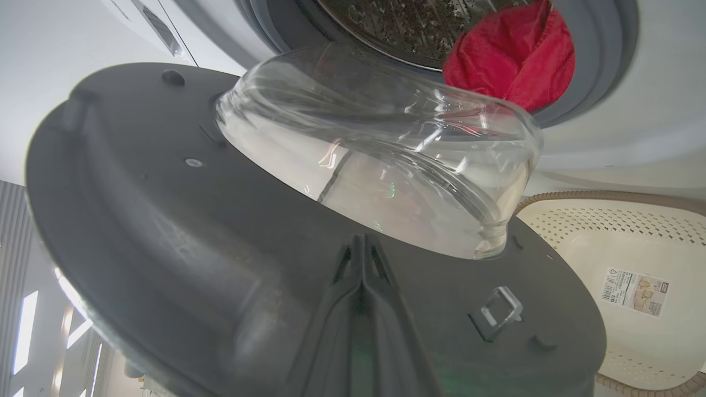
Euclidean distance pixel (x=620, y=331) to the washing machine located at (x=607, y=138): 0.295 m
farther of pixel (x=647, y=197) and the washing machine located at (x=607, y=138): pixel (x=647, y=197)
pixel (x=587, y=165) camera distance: 0.329 m
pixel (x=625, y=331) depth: 0.376 m
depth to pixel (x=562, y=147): 0.330 m
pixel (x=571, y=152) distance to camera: 0.329 m
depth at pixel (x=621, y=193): 0.350 m
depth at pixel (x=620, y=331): 0.375 m
